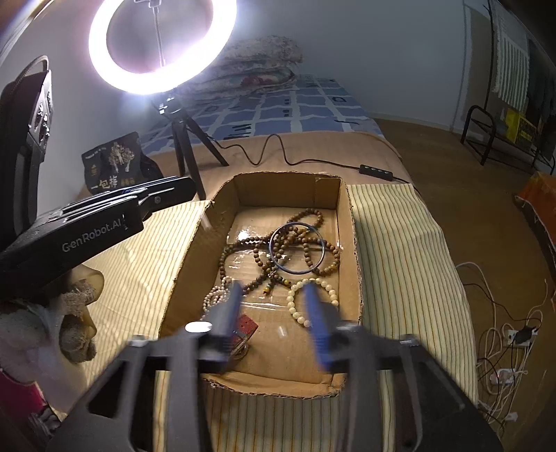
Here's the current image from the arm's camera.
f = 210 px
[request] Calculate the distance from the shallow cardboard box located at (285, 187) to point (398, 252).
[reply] 183 mm
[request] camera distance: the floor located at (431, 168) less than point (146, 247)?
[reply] nope
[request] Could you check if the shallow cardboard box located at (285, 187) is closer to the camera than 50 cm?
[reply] yep
